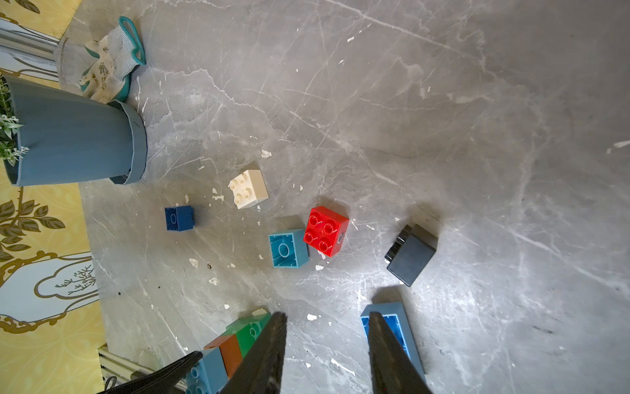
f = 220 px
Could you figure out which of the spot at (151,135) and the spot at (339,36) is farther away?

The spot at (151,135) is more distant.

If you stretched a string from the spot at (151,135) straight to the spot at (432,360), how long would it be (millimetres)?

approx 470 millimetres

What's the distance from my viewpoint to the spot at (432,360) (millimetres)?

181 millimetres, roughly.

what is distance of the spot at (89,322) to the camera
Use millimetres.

Somewhere near 559 millimetres.

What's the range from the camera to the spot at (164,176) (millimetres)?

Its depth is about 355 millimetres.

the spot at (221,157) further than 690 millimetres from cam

no

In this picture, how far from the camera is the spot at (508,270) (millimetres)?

That's 154 millimetres.

